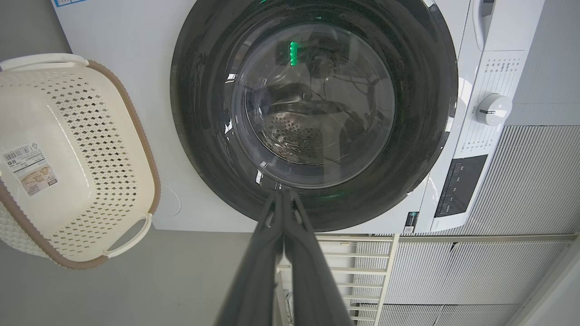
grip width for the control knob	4.8 cm
